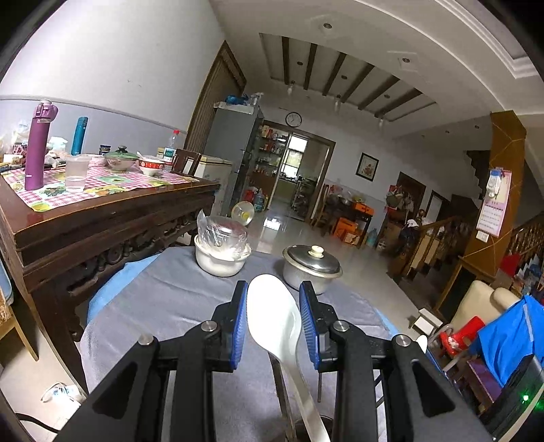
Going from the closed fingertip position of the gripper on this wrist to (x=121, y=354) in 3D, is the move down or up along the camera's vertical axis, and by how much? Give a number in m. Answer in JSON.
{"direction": "down", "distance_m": 0.180}

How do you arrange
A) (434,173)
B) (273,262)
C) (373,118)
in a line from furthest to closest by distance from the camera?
(434,173), (373,118), (273,262)

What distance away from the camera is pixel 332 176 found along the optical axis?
463.8cm

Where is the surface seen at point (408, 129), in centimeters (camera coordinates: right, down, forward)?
(283.5, -216.0, 323.4)

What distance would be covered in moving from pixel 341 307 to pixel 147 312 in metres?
0.584

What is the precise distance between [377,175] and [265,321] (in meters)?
5.310

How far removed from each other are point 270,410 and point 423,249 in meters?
3.492

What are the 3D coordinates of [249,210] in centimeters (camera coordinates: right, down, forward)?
(-30.3, -31.5, 287.4)

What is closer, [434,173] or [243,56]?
[243,56]

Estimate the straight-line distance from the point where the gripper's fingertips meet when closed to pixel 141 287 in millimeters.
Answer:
455

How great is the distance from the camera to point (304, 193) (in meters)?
5.164

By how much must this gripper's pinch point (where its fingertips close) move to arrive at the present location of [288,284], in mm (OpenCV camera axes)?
(57, 143, 575)

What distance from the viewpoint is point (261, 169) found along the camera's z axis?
4.807m

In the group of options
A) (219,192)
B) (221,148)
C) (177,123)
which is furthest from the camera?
(221,148)

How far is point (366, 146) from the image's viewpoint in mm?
4346

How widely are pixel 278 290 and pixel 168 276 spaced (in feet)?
1.624

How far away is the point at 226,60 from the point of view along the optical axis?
226.2 cm

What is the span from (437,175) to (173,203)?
6.243 metres

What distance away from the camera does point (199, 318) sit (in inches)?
16.80

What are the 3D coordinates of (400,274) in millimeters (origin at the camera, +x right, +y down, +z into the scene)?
(2100, 670, 2885)

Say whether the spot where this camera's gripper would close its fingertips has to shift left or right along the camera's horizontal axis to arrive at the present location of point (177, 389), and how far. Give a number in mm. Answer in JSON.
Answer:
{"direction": "left", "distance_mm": 29}

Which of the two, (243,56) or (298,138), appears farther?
(298,138)

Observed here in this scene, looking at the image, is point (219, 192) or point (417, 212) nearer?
point (219, 192)

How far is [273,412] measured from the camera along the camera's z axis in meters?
0.256

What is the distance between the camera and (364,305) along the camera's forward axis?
0.709 metres

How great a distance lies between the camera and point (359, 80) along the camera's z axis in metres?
2.349

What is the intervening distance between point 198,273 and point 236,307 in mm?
549
